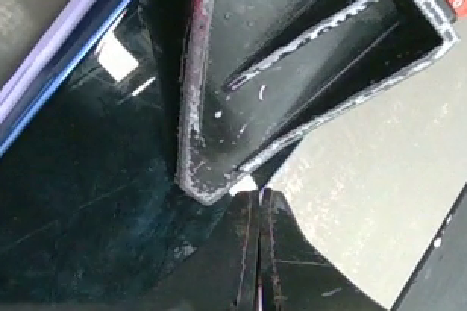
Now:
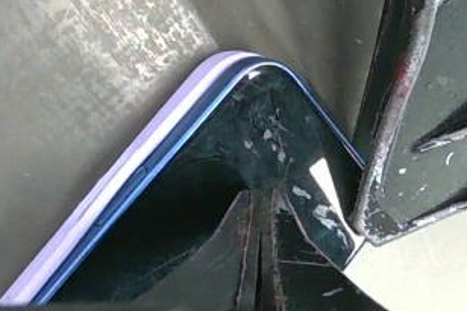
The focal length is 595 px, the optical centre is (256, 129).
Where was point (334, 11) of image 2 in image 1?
out of view
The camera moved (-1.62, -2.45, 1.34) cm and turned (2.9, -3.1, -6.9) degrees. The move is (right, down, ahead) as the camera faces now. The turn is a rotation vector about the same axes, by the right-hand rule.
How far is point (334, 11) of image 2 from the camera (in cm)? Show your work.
Match in image 1: out of view, so can't triangulate
Estimated depth ~ 17.9 cm
